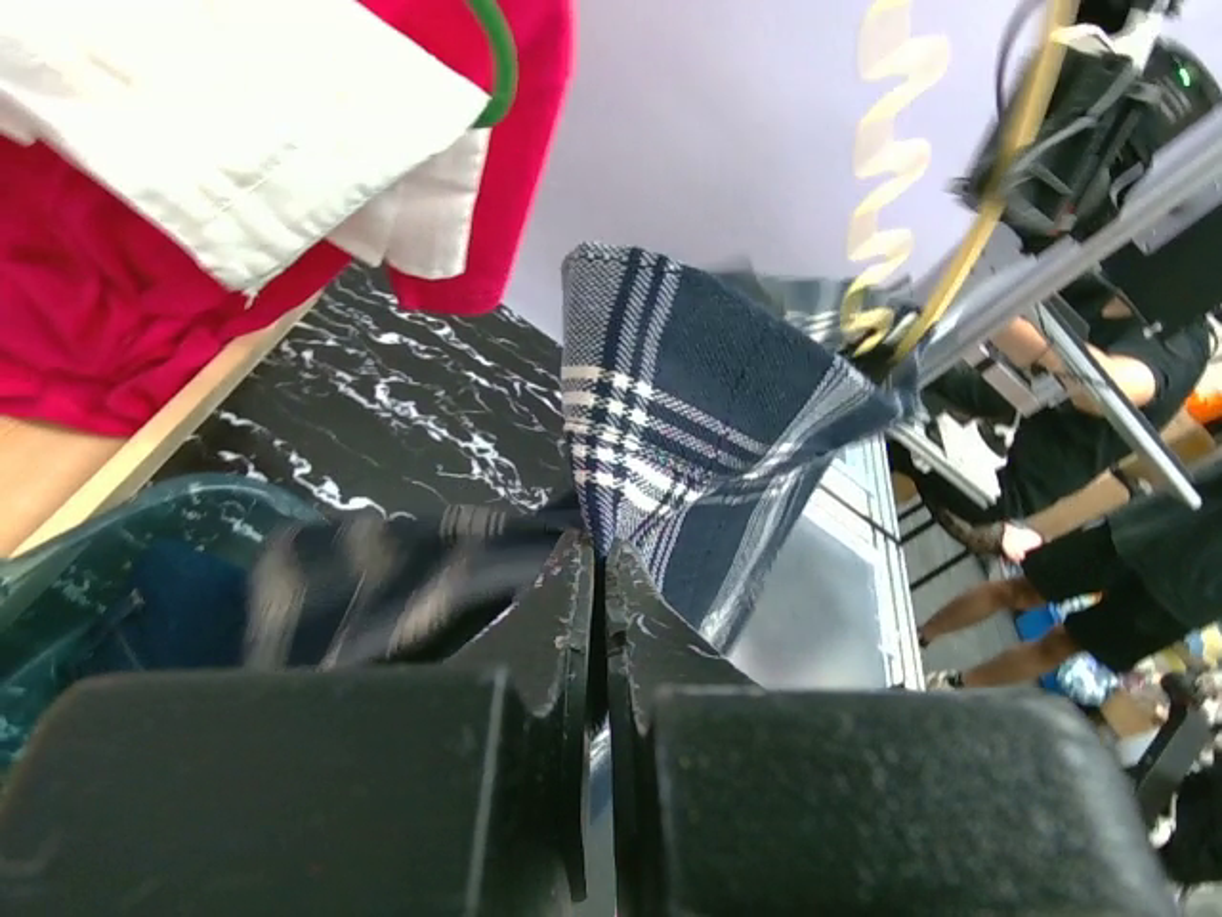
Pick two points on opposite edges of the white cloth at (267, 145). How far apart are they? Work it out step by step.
Real span ≈ 23.6 cm
Edges: (54, 145), (485, 145)
Apparent span = 485 − 54 = 431 px
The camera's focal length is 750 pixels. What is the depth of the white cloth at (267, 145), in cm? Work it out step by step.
Depth = focal length × real span / apparent span = 750 × 23.6 / 431 = 41.1 cm
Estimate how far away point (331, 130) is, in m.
0.427
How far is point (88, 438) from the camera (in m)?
0.548
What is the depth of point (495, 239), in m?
0.553
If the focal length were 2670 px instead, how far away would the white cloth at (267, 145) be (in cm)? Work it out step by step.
Depth = focal length × real span / apparent span = 2670 × 23.6 / 431 = 146.2 cm
